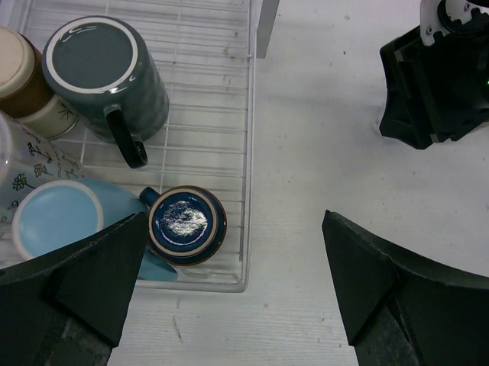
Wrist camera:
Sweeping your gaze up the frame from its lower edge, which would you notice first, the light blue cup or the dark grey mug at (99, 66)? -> the light blue cup
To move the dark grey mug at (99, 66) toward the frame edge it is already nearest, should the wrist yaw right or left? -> right
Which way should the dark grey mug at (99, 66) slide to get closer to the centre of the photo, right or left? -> right
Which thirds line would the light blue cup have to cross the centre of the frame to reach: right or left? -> right
